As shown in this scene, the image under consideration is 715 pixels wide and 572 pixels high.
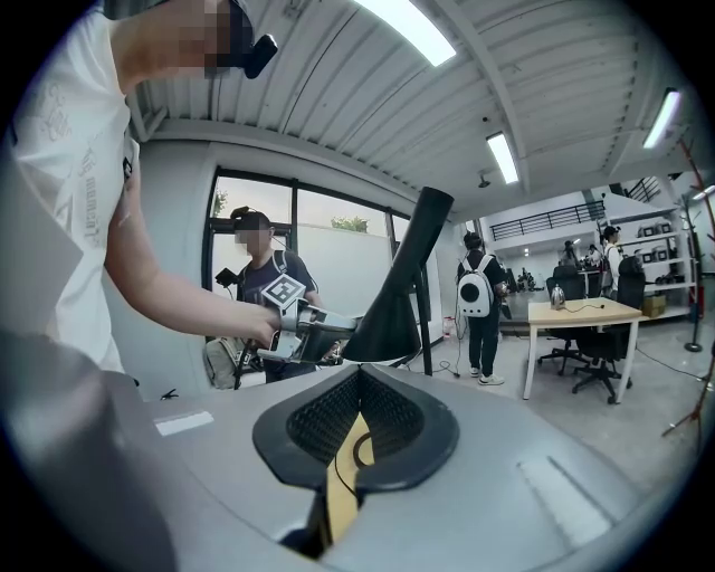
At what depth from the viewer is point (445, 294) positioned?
2.917 m

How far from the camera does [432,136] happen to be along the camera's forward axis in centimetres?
157.0

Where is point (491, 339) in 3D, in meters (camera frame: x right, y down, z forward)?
(1.347, 0.576, 1.436)

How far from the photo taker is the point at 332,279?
2.119 metres

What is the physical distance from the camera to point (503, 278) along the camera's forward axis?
1.370 m

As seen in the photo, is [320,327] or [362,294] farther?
[362,294]

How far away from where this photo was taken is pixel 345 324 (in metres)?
0.317

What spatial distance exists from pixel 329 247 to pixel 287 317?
1.943 metres

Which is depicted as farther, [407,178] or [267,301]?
[407,178]

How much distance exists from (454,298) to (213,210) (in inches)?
143.12

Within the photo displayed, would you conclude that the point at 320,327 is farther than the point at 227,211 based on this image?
No

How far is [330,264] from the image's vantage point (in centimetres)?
211.8

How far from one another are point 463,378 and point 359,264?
1.983 metres

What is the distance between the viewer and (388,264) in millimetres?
2762

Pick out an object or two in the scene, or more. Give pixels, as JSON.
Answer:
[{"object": "lamp", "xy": [392, 320]}]

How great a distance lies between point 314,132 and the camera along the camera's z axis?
4.794 ft

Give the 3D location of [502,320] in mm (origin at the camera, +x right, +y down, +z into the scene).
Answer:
(2751, 714, 2663)

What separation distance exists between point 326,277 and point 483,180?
8.689 feet
